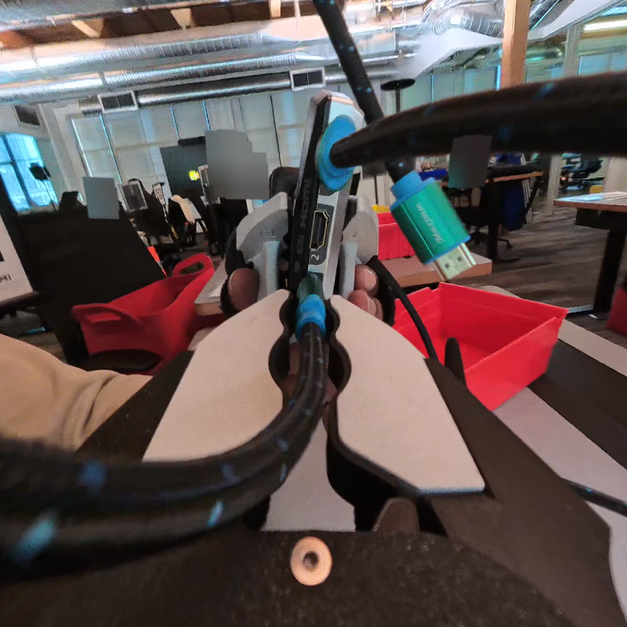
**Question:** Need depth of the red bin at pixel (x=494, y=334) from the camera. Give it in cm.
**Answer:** approximately 57.4 cm

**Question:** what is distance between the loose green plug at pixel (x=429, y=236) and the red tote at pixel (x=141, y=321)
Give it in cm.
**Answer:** approximately 85.5 cm

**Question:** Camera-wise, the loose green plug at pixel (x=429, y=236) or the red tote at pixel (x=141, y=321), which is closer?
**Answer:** the loose green plug

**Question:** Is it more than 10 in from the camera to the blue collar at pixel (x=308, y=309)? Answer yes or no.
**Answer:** no

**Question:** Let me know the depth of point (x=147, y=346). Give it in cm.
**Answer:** approximately 86.9 cm

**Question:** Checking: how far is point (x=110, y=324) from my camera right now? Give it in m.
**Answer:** approximately 0.868 m

